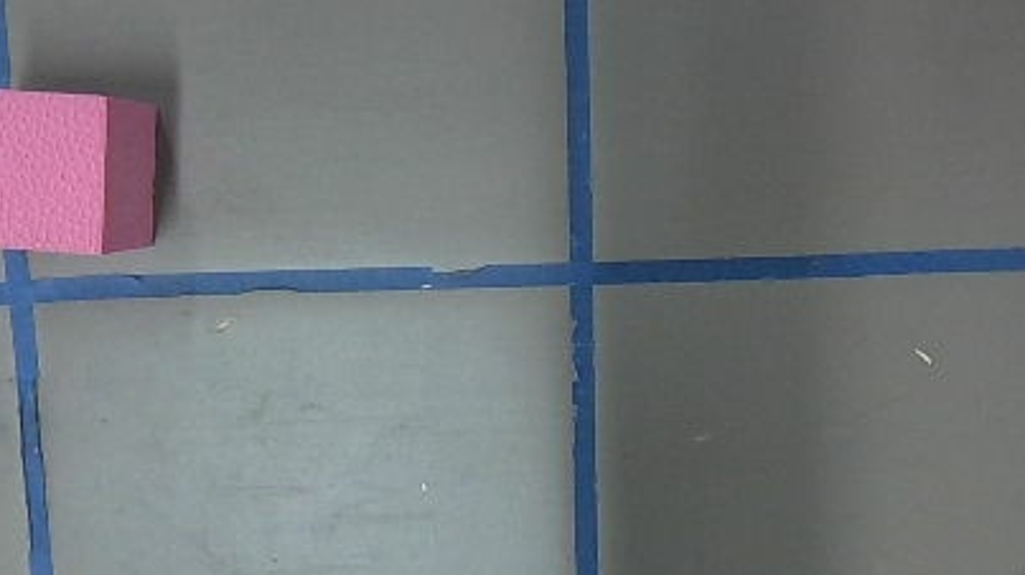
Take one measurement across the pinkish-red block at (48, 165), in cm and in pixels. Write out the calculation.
True size: about 5.8 cm
Endpoints: (44, 251), (53, 96)
Apparent size = sqrt((53 - 44)^2 + (251 - 96)^2) = 155 px
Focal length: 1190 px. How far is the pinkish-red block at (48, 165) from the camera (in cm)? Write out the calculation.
Distance = focal length * true size / apparent size = 1190 * 5.8 / 155 = 44.5 cm
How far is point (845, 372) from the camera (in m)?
0.52
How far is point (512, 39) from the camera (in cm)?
49.6
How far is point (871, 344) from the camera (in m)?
0.52
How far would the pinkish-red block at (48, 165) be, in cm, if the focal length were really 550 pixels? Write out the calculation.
Distance = focal length * true size / apparent size = 550 * 5.8 / 155 = 20.6 cm
